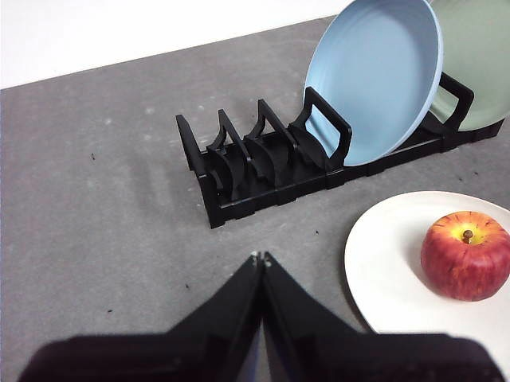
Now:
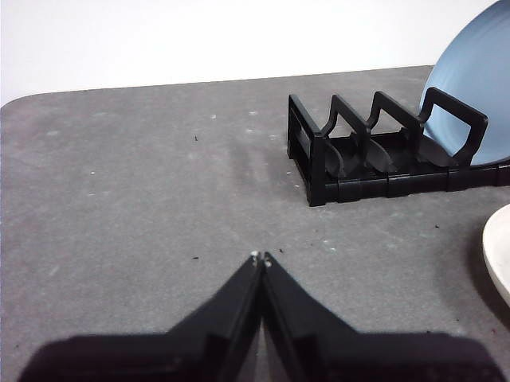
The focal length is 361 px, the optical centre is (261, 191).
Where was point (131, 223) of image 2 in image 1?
[42, 281]
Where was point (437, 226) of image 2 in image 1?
[317, 231]
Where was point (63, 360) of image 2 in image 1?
on the gripper
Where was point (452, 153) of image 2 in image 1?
[329, 154]
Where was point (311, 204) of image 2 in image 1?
[212, 226]
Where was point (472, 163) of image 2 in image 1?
[345, 164]
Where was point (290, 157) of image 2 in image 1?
[190, 168]
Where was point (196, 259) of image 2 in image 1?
[110, 311]
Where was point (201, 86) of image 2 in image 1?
[90, 75]
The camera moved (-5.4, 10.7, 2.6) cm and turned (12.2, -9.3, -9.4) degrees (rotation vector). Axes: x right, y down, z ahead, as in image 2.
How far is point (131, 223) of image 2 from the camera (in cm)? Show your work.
In image 1: (42, 281)
Lens distortion: small
Without the rotation = (42, 281) rotated by (-12.2, 9.3, 9.4) degrees = (87, 324)
Shift in y = 324 - 223 = 101 px
Pixels from centre = 324 - 191 = 133 px
Depth = (focal length * move down - pixels from centre * move ahead) / shift = (361 * 10.7 - 133 * 2.6) / 101 = (3862.7 - 345.8) / 101 = 3516.9 / 101 = 34.8 cm
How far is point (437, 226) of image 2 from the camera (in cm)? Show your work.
In image 1: (317, 231)
Lens distortion: small
Without the rotation = (317, 231) rotated by (-12.2, 9.3, 9.4) degrees = (369, 330)
Shift in y = 330 - 226 = 104 px
Pixels from centre = 330 - 191 = 139 px
Depth = (focal length * move down - pixels from centre * move ahead) / shift = (361 * 10.7 - 139 * 2.6) / 104 = (3862.7 - 361.4) / 104 = 3501.3 / 104 = 33.7 cm
